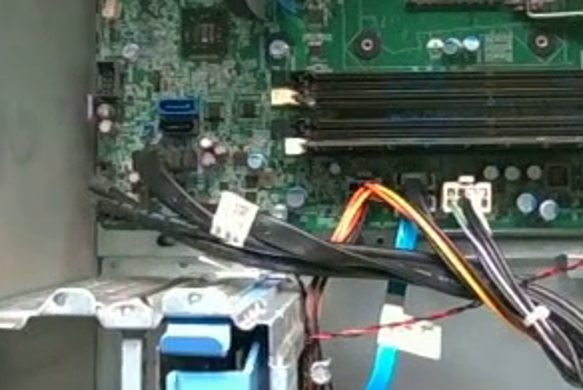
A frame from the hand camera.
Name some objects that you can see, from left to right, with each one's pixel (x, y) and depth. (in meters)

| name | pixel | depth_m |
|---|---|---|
| blue plastic drive latch | [180, 339] | 0.199 |
| yellow cable | [350, 219] | 0.304 |
| yellow cable | [446, 249] | 0.287 |

